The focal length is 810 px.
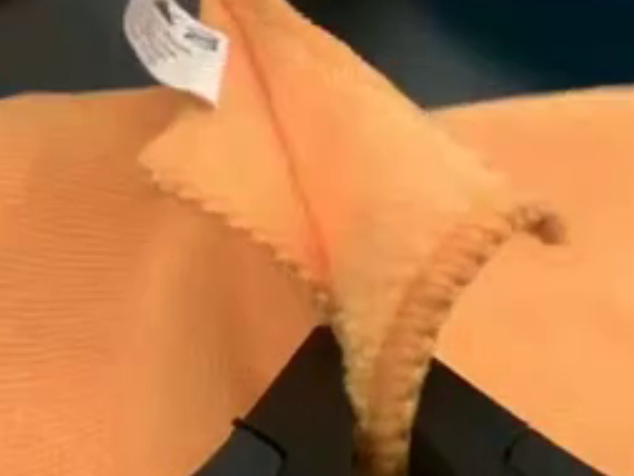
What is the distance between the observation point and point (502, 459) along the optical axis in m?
0.069

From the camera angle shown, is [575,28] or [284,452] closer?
[284,452]

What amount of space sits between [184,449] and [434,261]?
0.081 m

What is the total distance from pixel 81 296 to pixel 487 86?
6.00 inches

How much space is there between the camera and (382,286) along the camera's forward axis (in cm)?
8.8

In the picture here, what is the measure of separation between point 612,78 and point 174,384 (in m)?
0.191

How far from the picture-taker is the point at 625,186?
0.220 metres

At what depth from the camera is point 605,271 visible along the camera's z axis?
0.648ft

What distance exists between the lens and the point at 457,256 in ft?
0.281

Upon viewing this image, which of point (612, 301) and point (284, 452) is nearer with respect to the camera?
point (284, 452)

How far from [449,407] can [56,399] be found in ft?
0.326

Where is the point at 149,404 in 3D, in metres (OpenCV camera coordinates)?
(-0.032, 0.032, 0.155)

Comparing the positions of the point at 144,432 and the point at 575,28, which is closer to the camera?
the point at 144,432

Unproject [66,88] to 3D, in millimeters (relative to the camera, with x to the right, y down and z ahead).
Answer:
(-75, -45, 239)

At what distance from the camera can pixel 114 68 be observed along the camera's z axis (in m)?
0.250

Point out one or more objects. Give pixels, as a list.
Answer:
- white label (176, 26)

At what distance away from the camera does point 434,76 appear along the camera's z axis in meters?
0.264

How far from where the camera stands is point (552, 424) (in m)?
0.162
